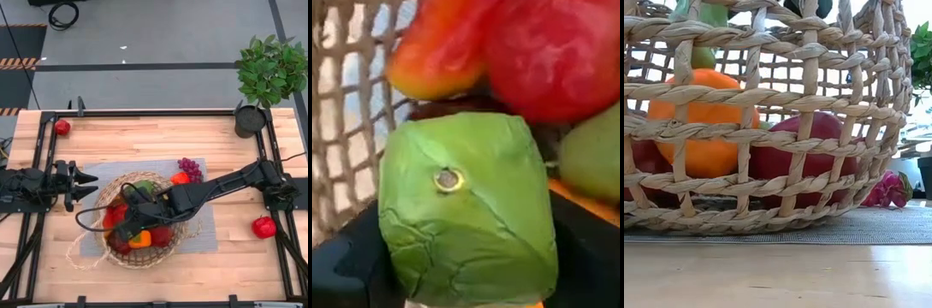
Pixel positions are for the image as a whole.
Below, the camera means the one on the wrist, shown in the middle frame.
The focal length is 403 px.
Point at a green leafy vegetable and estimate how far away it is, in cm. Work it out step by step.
Location: (466, 209)
Endpoints: (380, 226), (549, 202)
Size in the image = sqrt((549 - 380)**2 + (226 - 202)**2) = 171 px
True size ~ 3.2 cm
Distance = focal length * true size / size in the image = 403 * 3.2 / 171 = 7.5 cm
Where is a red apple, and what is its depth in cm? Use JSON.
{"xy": [563, 49], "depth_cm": 18.7}
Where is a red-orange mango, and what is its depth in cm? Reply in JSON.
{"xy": [443, 16], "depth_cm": 23.0}
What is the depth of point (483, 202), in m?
0.07
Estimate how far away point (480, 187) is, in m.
0.07
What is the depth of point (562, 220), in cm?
8.1
